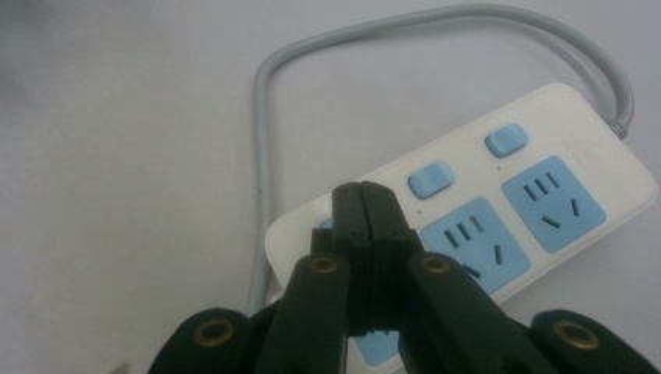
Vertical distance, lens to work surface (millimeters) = 164
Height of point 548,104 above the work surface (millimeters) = 30
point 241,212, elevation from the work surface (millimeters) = 0
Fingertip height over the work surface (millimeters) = 56
